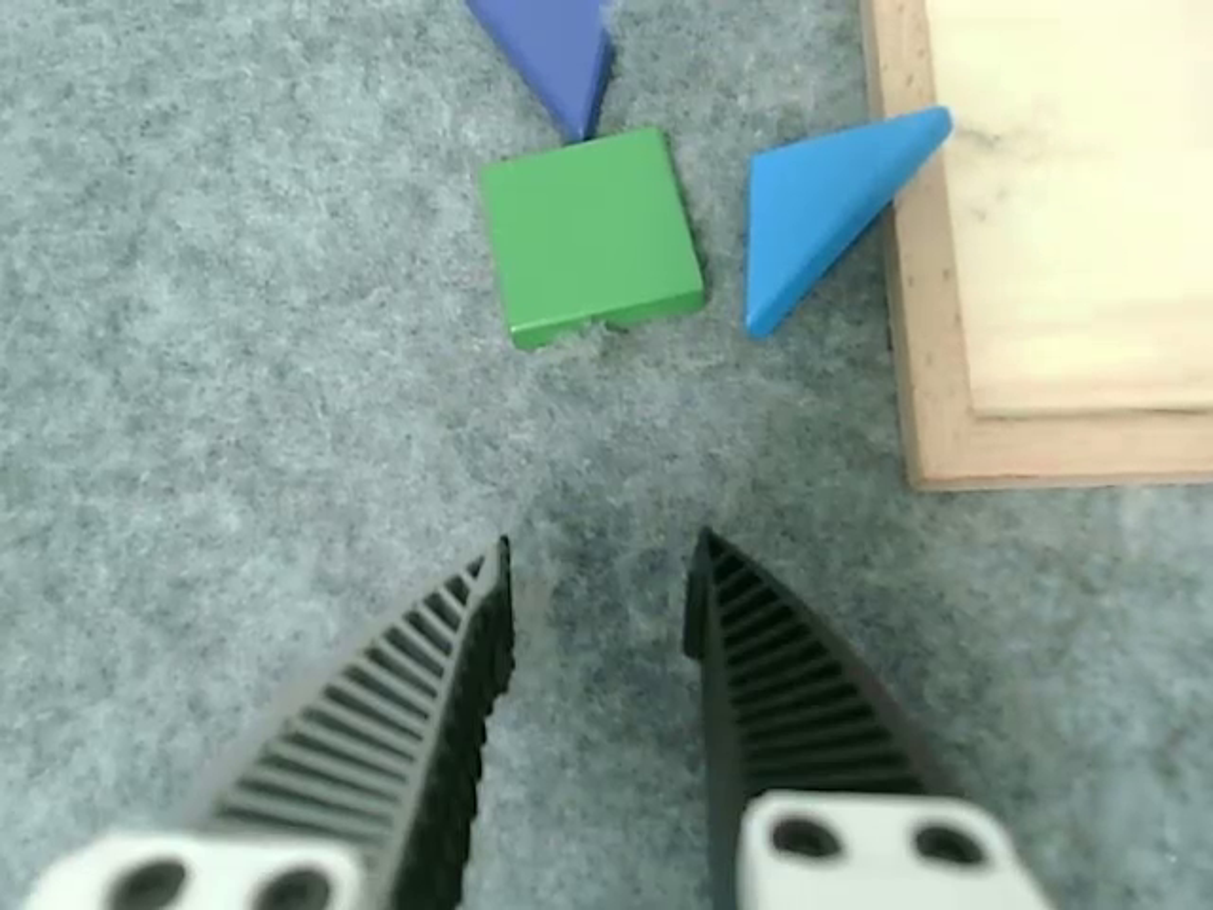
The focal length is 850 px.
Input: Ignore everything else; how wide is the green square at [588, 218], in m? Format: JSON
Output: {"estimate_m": 0.035}
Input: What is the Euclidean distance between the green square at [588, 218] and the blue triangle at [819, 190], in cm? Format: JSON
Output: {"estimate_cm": 4.1}
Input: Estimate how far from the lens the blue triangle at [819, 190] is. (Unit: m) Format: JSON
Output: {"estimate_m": 0.147}
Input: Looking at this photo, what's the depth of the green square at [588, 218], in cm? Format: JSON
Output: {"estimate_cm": 15.5}
